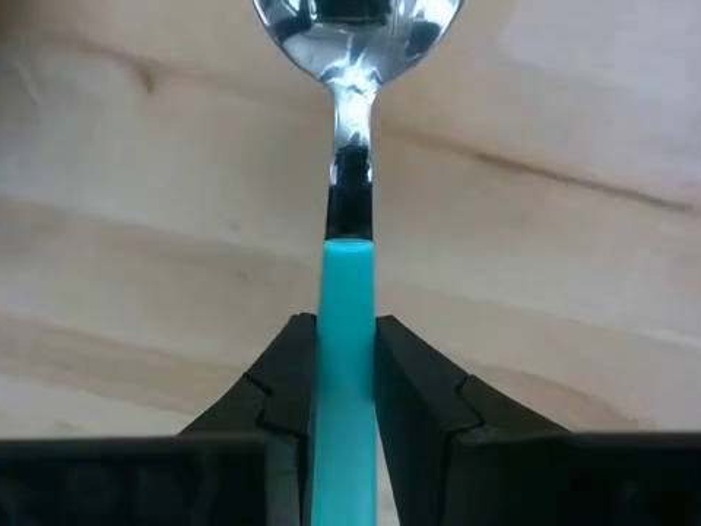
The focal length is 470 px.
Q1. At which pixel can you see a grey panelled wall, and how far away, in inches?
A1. There isn't a grey panelled wall in this view.

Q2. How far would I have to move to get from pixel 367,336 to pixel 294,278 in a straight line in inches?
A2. Approximately 2.1 in

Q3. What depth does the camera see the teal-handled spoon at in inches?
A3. Approximately 3.7 in

